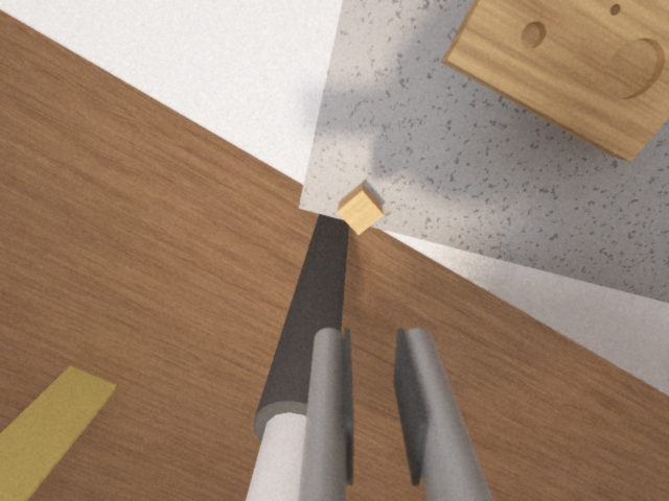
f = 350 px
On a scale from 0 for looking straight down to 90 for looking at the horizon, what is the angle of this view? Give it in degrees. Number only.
26

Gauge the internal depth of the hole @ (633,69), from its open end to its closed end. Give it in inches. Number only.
0.3

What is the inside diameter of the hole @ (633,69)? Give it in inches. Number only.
1.3

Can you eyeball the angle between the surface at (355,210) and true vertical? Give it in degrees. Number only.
90

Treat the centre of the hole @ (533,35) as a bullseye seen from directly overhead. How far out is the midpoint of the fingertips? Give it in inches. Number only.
5.6

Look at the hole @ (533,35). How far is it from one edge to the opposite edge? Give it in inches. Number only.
0.6

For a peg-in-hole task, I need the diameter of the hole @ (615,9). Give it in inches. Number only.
0.2

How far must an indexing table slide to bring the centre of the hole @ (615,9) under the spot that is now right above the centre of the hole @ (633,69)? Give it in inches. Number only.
1.5

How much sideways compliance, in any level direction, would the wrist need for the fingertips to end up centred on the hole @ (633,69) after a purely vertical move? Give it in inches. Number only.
7.2

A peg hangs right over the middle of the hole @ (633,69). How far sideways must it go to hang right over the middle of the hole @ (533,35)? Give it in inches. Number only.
2.6

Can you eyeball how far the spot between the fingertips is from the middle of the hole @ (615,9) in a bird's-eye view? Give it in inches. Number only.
7.2

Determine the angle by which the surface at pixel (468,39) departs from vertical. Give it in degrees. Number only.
90

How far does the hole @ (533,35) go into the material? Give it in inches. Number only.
0.3

